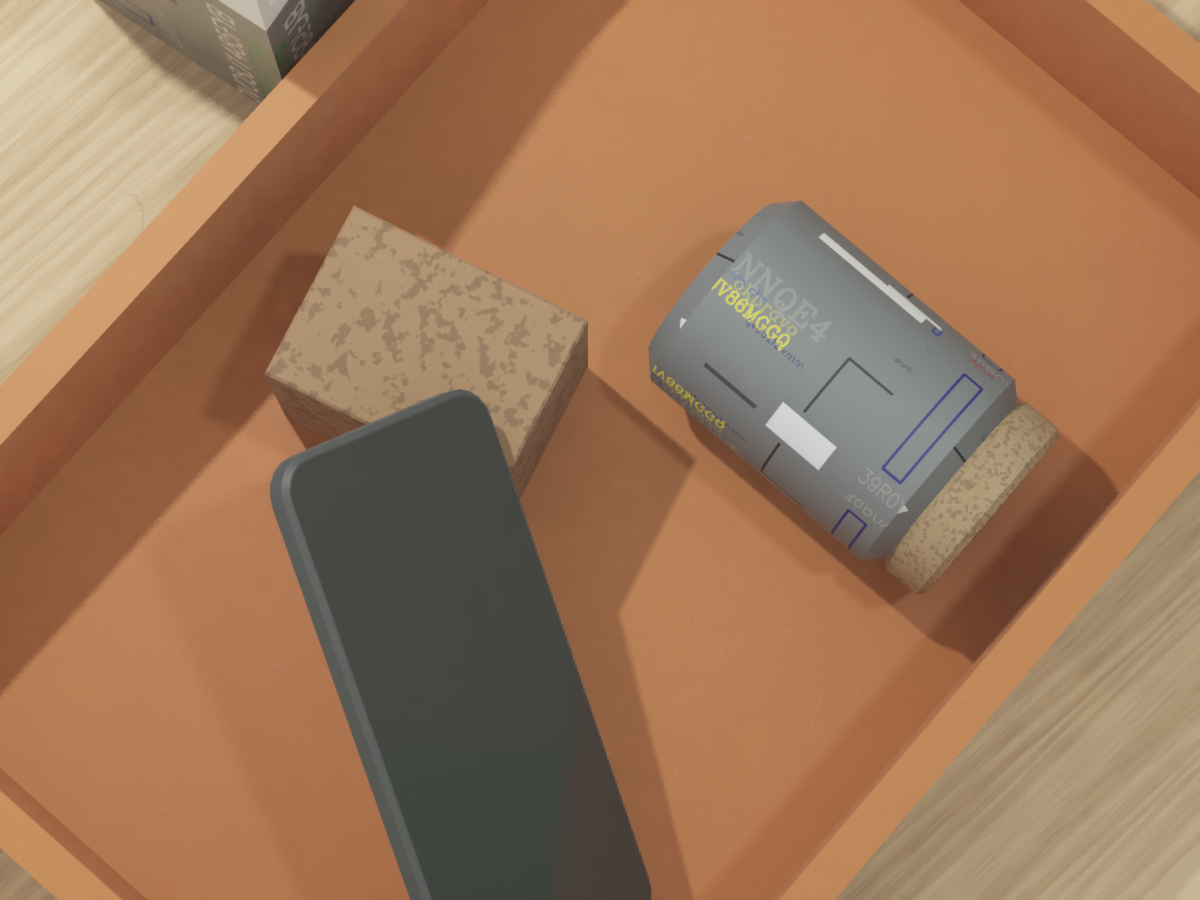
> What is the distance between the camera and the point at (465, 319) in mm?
885 millimeters.
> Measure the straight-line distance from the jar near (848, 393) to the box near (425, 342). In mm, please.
117 millimeters.
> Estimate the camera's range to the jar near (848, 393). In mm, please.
882 millimeters.
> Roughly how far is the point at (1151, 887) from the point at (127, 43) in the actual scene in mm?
392 millimeters.
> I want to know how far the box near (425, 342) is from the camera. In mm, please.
884 millimeters.
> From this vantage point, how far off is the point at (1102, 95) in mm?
947 millimeters.
